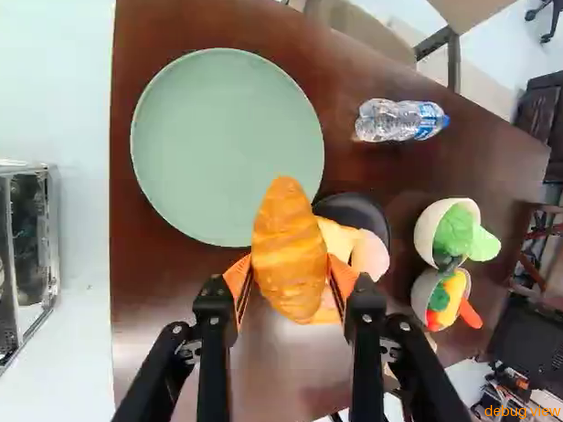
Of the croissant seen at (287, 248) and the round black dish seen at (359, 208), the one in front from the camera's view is the croissant.
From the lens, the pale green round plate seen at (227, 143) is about 301 mm away.
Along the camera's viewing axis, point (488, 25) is 1368 mm out.
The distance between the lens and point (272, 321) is 400 mm.
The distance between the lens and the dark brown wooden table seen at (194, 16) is 263 mm.
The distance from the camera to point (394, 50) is 655 mm.
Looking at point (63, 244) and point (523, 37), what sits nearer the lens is point (63, 244).
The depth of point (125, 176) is 272 mm.
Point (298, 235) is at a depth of 166 mm.
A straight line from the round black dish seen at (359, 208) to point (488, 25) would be 1978 mm long.
